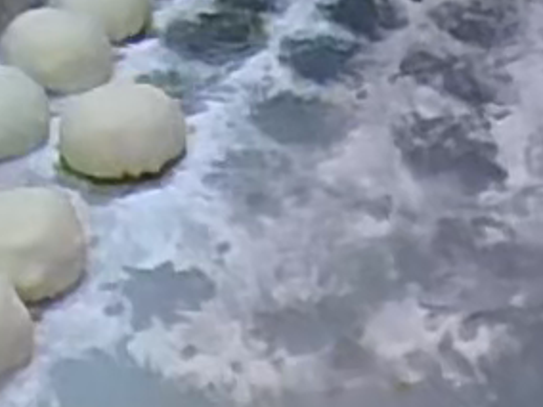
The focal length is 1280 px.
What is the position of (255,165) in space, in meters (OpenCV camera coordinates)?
(-0.010, -0.023, 0.763)

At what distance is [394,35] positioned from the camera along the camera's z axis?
88.4 cm

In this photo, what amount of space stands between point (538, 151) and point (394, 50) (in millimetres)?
141

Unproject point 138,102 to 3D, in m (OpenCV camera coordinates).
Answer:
(-0.080, -0.061, 0.770)

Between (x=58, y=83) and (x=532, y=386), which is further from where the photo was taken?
(x=58, y=83)

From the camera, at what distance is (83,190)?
741 millimetres

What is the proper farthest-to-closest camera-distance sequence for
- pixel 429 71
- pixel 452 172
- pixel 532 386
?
pixel 429 71 > pixel 452 172 > pixel 532 386

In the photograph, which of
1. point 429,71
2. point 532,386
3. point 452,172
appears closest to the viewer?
point 532,386

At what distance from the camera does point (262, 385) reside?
619 millimetres

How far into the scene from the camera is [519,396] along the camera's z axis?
615 millimetres

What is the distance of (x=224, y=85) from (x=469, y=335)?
271 millimetres

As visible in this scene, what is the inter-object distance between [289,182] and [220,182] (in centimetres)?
4.0

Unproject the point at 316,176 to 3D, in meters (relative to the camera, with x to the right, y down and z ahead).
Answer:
(0.025, -0.015, 0.754)

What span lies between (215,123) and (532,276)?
221 millimetres

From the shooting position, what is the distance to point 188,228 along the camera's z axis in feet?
2.35

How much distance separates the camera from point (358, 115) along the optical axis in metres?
0.81

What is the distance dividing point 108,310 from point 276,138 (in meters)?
0.18

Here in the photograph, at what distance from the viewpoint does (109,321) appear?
0.66 meters

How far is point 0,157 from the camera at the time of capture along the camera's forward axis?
763mm

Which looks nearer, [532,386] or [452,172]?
[532,386]

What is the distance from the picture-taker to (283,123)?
802 mm

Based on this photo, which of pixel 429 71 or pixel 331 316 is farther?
pixel 429 71

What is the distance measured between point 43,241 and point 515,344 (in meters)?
0.24
